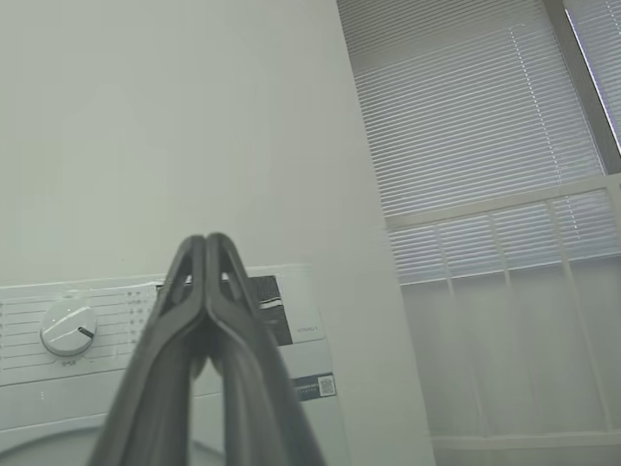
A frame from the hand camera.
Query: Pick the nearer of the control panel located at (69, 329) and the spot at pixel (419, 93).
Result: the control panel located at (69, 329)
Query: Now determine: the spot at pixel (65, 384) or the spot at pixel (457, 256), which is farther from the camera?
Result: the spot at pixel (457, 256)
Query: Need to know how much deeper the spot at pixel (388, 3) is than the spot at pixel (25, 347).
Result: 178 cm
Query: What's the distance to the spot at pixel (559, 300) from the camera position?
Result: 189 cm
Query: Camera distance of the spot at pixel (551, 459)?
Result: 184 cm
